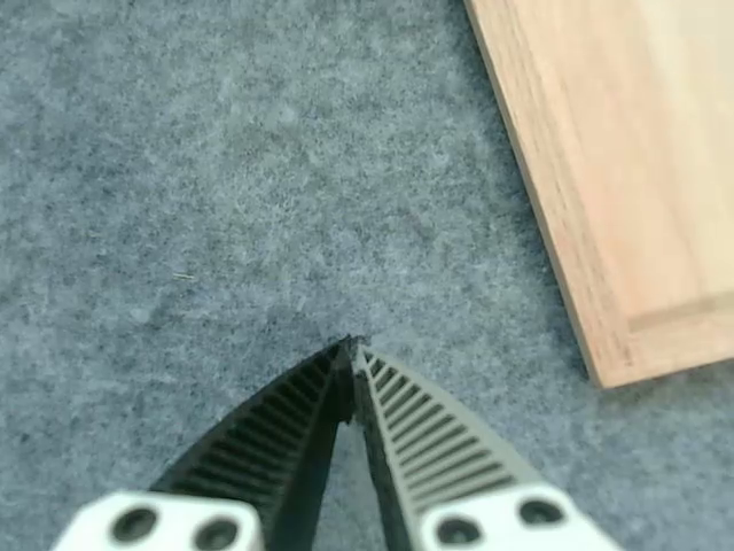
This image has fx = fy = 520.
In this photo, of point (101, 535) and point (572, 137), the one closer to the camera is point (101, 535).
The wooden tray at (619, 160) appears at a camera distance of 129 mm.
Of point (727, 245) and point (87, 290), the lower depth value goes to point (727, 245).
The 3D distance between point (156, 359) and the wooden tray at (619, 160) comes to 134 mm.
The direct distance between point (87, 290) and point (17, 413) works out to 42 mm.
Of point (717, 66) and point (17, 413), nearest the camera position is point (717, 66).
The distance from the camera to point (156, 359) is 147 mm.
